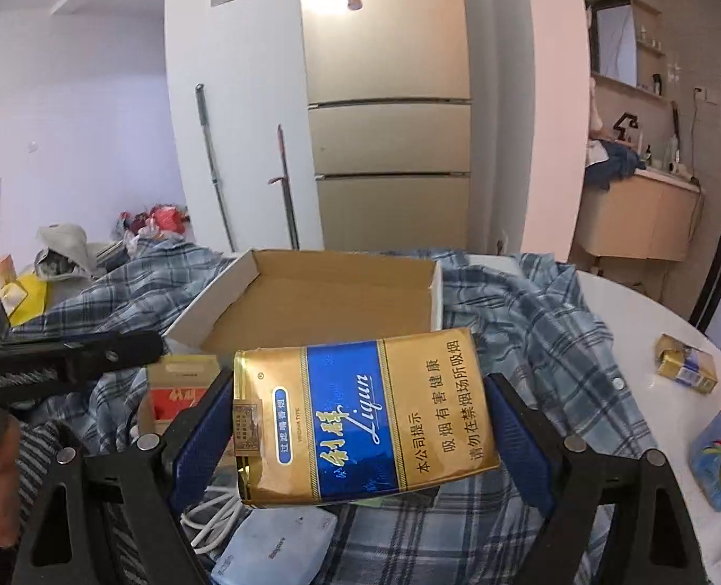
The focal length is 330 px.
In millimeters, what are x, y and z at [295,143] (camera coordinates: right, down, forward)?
(-317, -730, 1459)

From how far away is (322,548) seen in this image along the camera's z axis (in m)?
0.133

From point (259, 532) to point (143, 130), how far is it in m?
3.537

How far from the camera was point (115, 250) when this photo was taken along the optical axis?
49.7cm

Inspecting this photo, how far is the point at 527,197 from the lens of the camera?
1.082 metres

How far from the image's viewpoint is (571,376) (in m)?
0.215

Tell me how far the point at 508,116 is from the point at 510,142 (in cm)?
12.1

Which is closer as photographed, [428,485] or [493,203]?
[428,485]

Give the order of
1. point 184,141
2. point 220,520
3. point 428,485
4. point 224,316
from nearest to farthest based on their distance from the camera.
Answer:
point 428,485
point 220,520
point 224,316
point 184,141

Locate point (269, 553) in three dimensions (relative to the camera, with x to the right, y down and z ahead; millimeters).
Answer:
(-45, 131, 120)

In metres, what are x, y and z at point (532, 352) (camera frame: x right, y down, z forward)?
(0.155, 0.055, 0.261)

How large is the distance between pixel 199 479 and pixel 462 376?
88 millimetres

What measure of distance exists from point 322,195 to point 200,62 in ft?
3.666

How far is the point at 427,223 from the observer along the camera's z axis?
42.80 inches

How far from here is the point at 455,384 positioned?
103mm

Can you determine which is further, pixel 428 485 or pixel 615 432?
pixel 615 432

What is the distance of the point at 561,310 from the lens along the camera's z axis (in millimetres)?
277

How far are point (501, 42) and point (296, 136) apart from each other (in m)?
1.084

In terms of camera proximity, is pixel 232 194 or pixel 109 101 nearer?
pixel 232 194

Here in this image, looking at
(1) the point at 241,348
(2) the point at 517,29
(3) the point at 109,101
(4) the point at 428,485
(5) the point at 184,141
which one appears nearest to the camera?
(4) the point at 428,485

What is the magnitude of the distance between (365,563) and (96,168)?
10.674 feet

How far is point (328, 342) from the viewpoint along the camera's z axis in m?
0.313

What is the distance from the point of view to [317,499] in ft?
0.279
